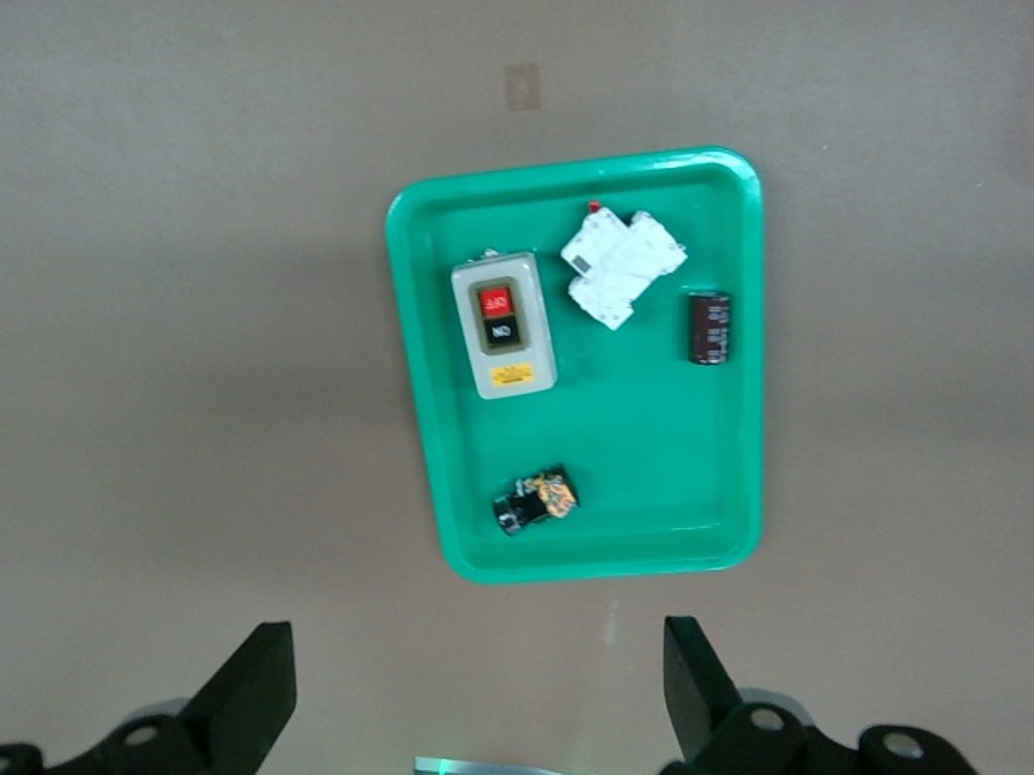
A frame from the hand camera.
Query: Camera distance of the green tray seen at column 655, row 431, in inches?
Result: 20.0
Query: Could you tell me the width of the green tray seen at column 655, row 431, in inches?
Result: 10.3
